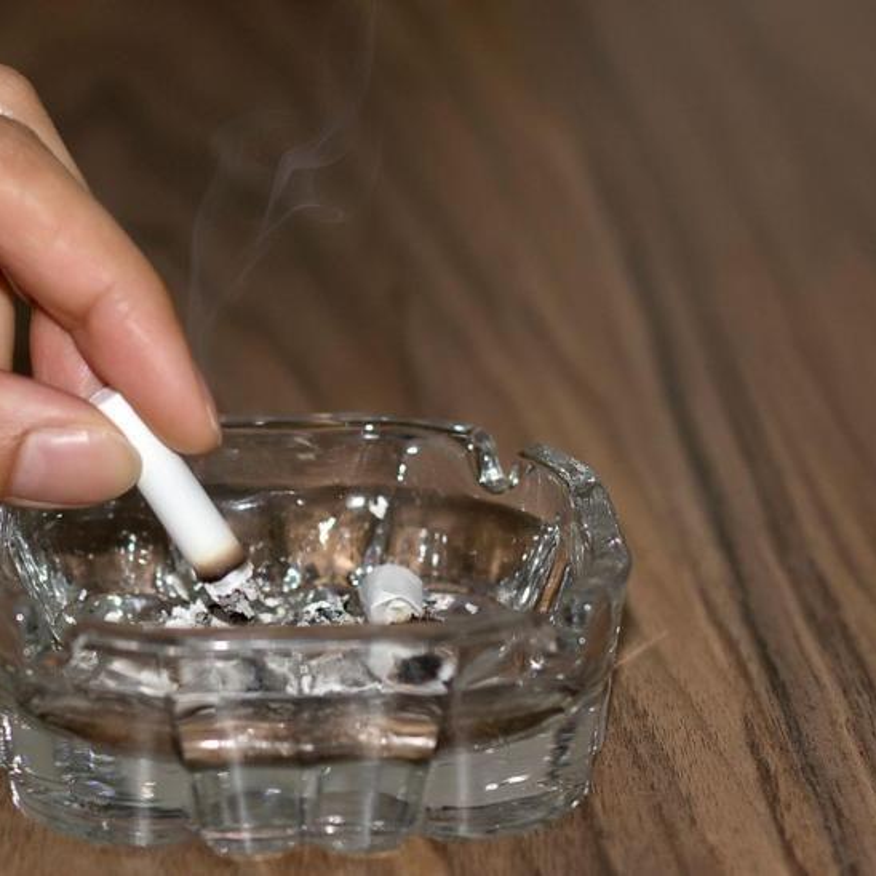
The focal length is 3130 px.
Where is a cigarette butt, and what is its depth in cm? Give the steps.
Location: (175, 494)
Edge pixels: (103, 389), (227, 573)
Size in the image = sqrt((227 - 103)^2 + (573 - 389)^2) = 222 px
True size: about 3.5 cm
Distance from the camera = focal length * true size / size in the image = 3130 * 3.5 / 222 = 49.3 cm
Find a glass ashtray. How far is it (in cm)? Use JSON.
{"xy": [307, 659], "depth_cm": 45.2}
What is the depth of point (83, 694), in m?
0.45
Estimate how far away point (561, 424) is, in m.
0.61
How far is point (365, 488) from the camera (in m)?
0.53
